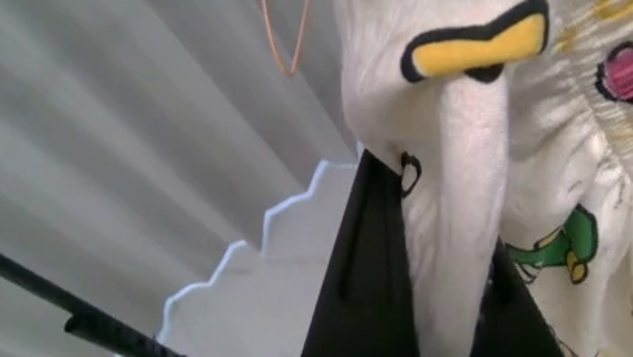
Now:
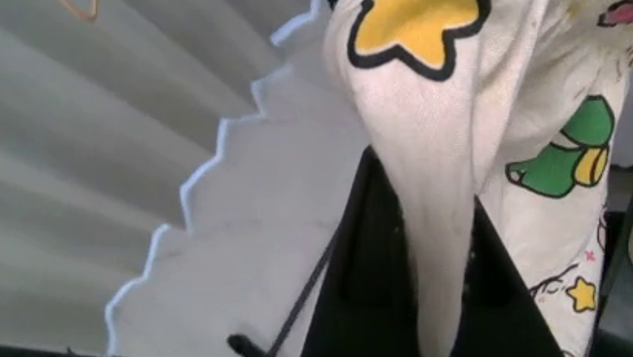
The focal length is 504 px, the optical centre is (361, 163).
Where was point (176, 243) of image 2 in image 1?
[248, 262]
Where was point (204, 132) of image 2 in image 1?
[303, 167]
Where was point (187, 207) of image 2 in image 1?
[267, 231]
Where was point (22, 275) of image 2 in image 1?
[112, 248]
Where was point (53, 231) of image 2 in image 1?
[151, 217]
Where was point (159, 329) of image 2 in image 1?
[208, 337]
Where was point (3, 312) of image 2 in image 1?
[86, 277]
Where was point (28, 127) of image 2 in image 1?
[164, 123]
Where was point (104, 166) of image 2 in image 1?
[211, 173]
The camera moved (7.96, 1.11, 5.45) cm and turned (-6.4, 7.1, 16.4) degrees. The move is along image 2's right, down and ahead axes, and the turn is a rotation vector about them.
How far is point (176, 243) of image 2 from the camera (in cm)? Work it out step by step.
Match in image 1: (248, 262)
Lens distortion: small
Corrected for the turn = (248, 262) rotated by (6.4, -7.1, -16.4) degrees = (209, 245)
Shift in x = 209 − 176 = 33 px
Pixels from centre = 209 − 361 = -152 px
Depth = (focal length × move right − pixels from centre × move ahead) / shift = (504 × 7.96 − (-152) × 5.45) / 33 = (4011.84 − (-828.4)) / 33 = 4840.24 / 33 = 146.7 cm
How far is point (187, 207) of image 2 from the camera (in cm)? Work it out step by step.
Match in image 1: (267, 231)
Lens distortion: small
Corrected for the turn = (267, 231) rotated by (6.4, -7.1, -16.4) degrees = (219, 209)
Shift in x = 219 − 187 = 32 px
Pixels from centre = 219 − 361 = -142 px
Depth = (focal length × move right − pixels from centre × move ahead) / shift = (504 × 7.96 − (-142) × 5.45) / 32 = (4011.84 − (-773.9)) / 32 = 4785.74 / 32 = 149.6 cm
